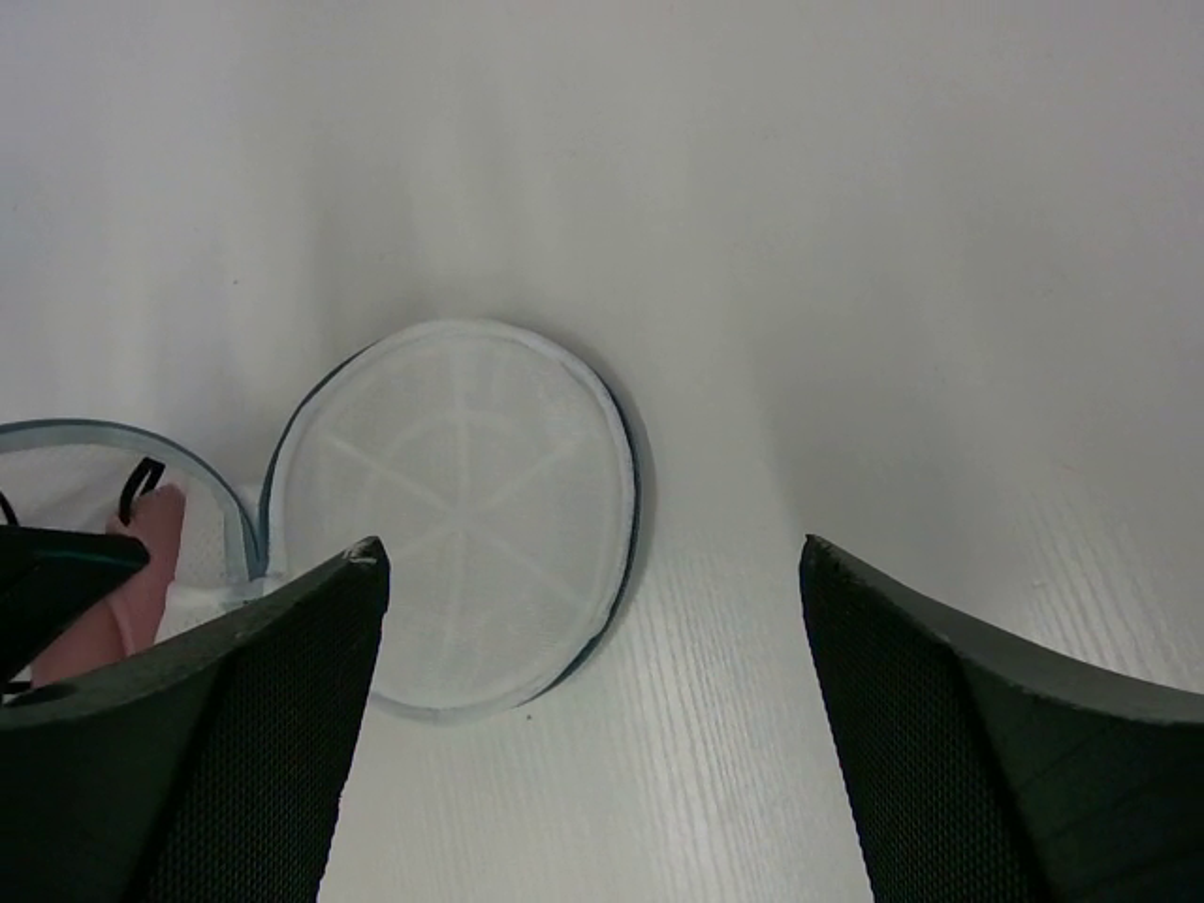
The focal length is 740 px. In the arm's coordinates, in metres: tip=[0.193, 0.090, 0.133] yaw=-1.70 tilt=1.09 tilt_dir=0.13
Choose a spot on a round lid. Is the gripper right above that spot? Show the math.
Round lid: pixel (465, 443)
Going straight down, the gripper lands at: (749, 561)
Offset right in the image ≈ -0.122 m
Offset up in the image ≈ 0.053 m
Image right, in the arm's axes = (cos(yaw), sin(yaw)) = (cos(-1.70), sin(-1.70)) = (-0.129, -0.992)
Image up, in the arm's axes = (-sin(yaw), cos(yaw)) = (0.992, -0.129)
Move = offset right · image right + offset up · image up = -0.122 · (-0.129, -0.992) + 0.053 · (0.992, -0.129) = (0.068, 0.114) m
New position = tip + move = (0.193, 0.090) + (0.068, 0.114) = (0.261, 0.204) m
Length of the move = √(0.068² + 0.114²) = 0.133 m
Lined up (within 0.02 m)? 0.133 ≥ 0.02, so no
